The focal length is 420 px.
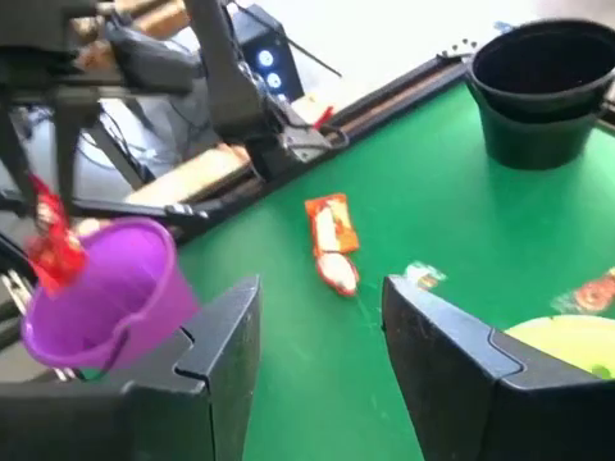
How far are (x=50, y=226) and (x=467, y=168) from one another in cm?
46.7

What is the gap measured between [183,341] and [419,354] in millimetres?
46

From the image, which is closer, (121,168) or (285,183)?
(285,183)

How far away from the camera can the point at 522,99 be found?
1.379ft

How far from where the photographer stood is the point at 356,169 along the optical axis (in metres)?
0.593

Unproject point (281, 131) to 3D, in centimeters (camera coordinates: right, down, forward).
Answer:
(-3.6, -13.6, 56.7)

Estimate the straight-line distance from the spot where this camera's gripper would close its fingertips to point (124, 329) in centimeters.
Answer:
29.3

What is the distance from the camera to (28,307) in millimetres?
403

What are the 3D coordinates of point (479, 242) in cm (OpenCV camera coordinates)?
(18.8, 1.3, 46.2)

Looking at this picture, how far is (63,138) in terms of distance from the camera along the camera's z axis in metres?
0.233

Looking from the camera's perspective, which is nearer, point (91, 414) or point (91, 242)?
point (91, 414)

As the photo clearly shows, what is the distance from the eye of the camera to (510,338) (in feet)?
0.235

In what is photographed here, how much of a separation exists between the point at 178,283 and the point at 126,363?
87 millimetres

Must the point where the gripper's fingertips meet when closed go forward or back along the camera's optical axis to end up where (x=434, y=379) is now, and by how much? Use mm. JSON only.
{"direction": "back", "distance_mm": 32}

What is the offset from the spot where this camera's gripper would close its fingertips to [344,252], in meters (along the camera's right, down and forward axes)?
(0.037, 0.009, 0.395)

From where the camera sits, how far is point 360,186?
0.570 metres

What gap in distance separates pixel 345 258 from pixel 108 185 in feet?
5.223

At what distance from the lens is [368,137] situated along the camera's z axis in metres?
0.631

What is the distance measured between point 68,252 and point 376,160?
17.31 inches

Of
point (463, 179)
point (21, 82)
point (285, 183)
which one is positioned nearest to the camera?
point (21, 82)

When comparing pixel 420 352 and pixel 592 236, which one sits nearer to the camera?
pixel 420 352

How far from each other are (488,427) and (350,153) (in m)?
0.577

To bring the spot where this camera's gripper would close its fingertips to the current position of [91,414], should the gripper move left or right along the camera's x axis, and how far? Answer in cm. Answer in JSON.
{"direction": "left", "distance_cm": 2.5}

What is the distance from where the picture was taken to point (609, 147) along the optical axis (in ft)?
1.604

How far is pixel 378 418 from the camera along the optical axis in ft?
1.242

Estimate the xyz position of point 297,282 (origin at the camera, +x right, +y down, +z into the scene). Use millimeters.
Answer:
(-12, 62, 500)

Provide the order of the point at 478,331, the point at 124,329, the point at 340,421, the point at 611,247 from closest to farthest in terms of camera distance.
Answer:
the point at 478,331 < the point at 124,329 < the point at 340,421 < the point at 611,247
